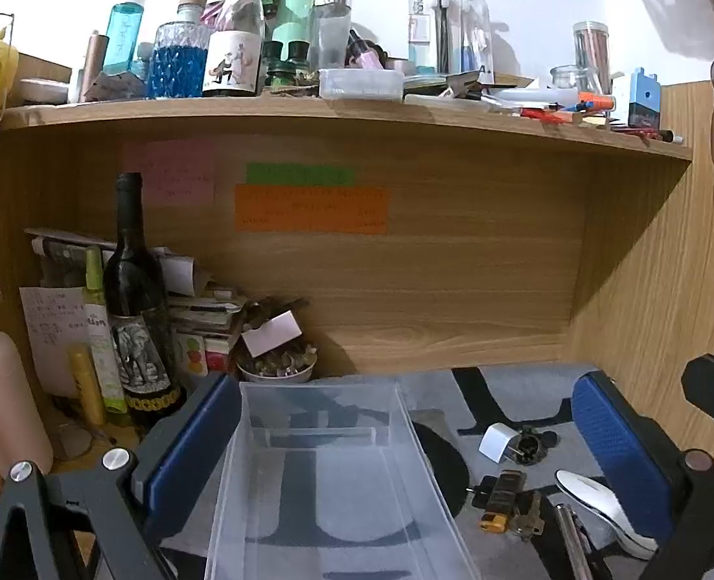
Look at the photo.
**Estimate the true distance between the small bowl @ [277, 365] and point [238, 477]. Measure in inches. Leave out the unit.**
7.9

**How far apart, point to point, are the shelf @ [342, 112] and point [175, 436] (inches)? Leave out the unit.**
10.7

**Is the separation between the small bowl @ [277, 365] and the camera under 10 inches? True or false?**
False

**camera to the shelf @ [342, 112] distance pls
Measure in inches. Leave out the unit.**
11.4

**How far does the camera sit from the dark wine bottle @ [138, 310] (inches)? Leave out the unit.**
13.9

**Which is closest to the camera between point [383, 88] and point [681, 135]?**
point [383, 88]

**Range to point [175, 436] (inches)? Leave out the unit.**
3.1

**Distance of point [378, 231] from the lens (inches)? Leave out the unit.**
21.4

